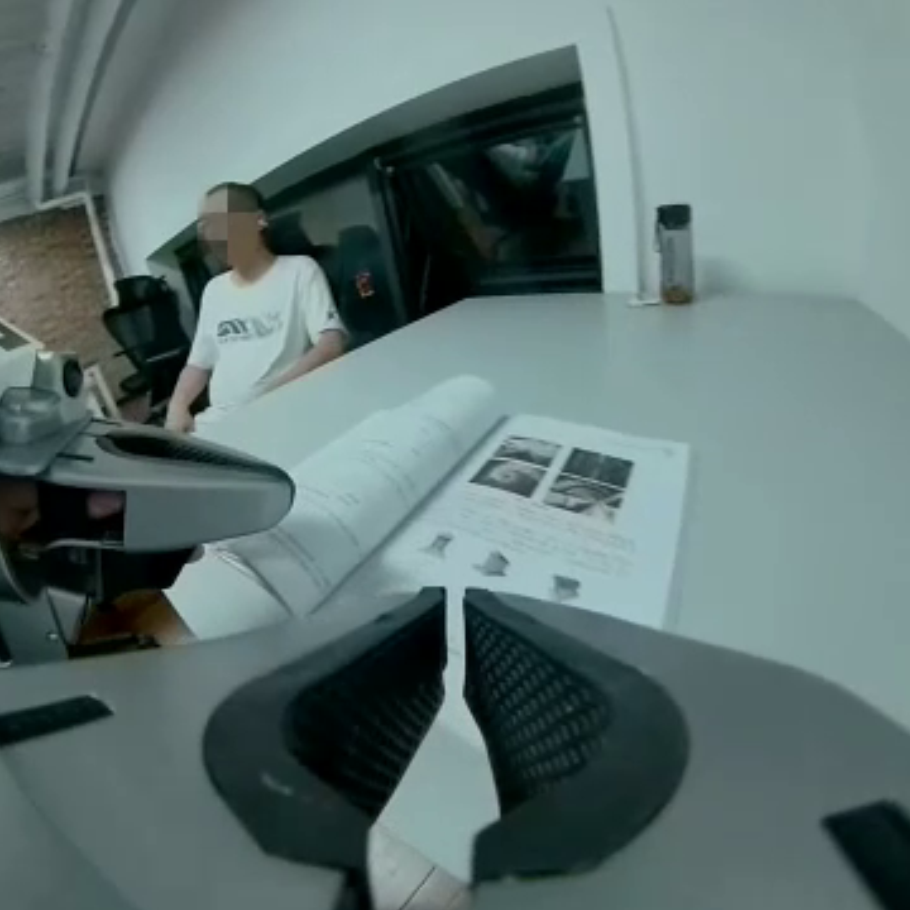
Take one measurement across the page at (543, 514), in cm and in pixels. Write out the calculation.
Actual size ≈ 17.0 cm
Opposite edges: (430, 498), (678, 534)
Size in pixels = √((678 − 430)² + (534 − 498)²) = 251 px
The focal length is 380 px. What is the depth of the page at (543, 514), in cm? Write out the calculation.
Depth = focal length × actual size ÷ size in pixels = 380 × 17.0 ÷ 251 = 25.7 cm
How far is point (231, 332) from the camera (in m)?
1.110
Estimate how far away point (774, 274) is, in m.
0.669
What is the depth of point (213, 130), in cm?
145.7
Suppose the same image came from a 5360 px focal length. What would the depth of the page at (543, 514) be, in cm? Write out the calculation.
Depth = focal length × actual size ÷ size in pixels = 5360 × 17.0 ÷ 251 = 363.0 cm
